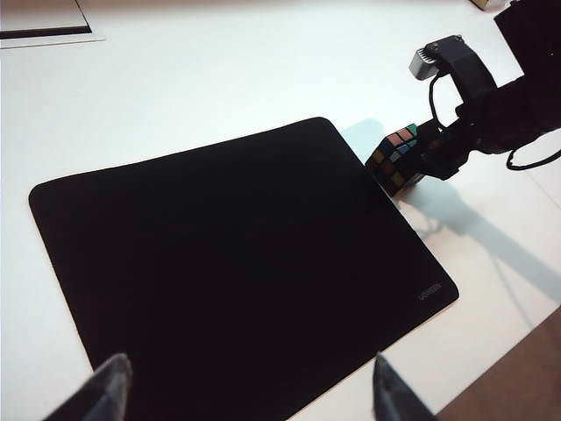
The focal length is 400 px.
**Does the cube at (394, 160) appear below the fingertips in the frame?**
No.

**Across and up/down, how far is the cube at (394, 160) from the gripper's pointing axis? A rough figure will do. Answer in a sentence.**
Move 13 cm to the right and 10 cm down.

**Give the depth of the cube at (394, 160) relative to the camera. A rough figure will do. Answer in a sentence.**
I'd estimate 47 cm.

